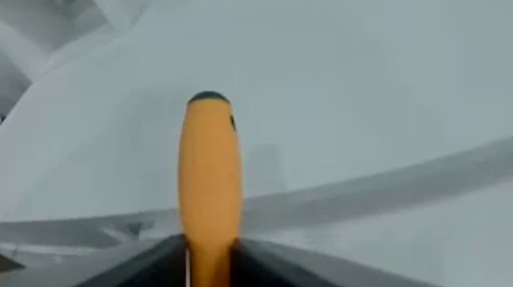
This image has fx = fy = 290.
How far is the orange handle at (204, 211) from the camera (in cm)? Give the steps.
Physical size ≈ 2.5 cm
Opposite edges: (181, 211), (240, 211)
Size in the image = 240 - 181 = 59 px
Distance = focal length × physical size / size in the image = 290 × 2.5 / 59 = 12.3 cm
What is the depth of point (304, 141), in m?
0.179
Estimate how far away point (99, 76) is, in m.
0.421
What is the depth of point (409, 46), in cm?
19.1
